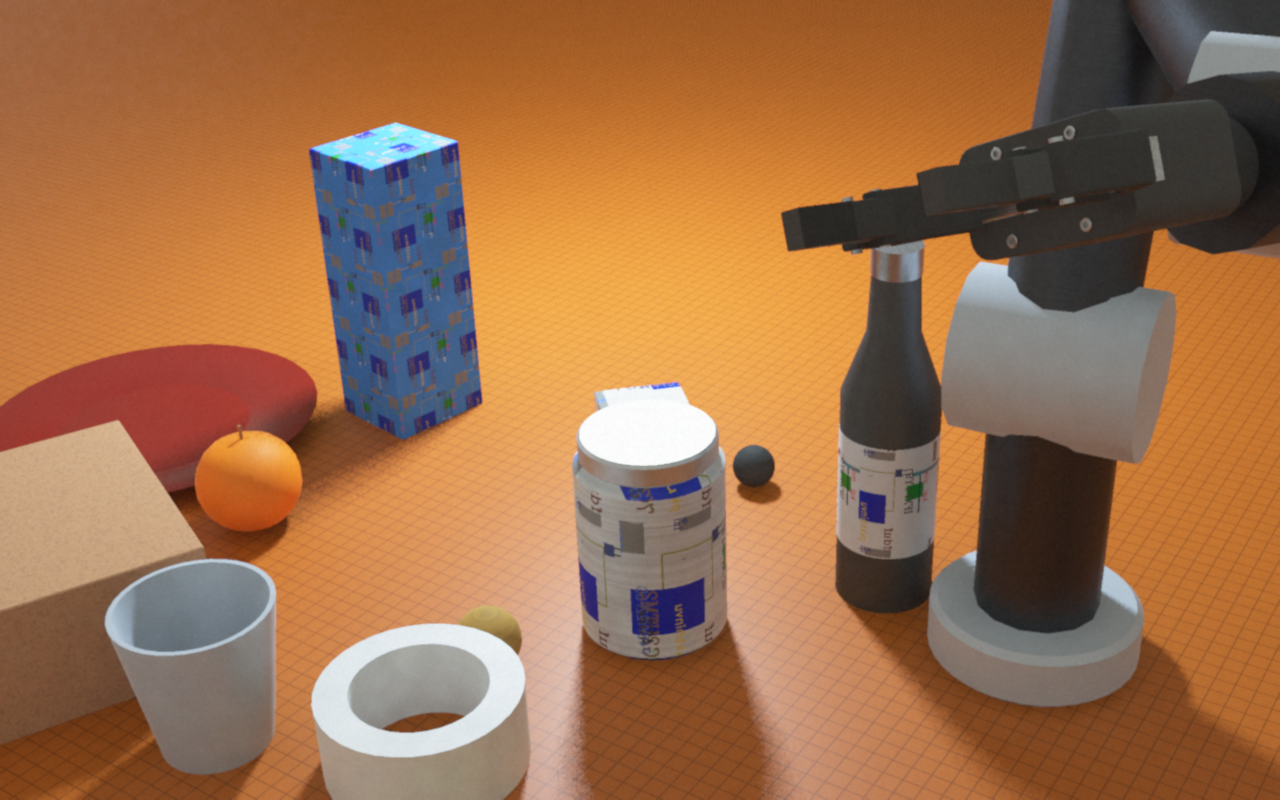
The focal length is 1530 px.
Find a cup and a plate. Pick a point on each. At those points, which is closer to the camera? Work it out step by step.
Cup: pixel (210, 684), depth ≈ 79.7 cm
Plate: pixel (167, 402), depth ≈ 122.4 cm
Comparison: 79.7 < 122.4
Closer to the camera: cup
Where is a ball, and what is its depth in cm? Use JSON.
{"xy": [753, 466], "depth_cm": 106.3}
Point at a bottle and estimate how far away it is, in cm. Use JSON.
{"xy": [889, 446], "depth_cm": 88.8}
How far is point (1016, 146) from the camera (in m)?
0.557
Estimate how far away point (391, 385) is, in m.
1.145
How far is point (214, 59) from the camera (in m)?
2.195
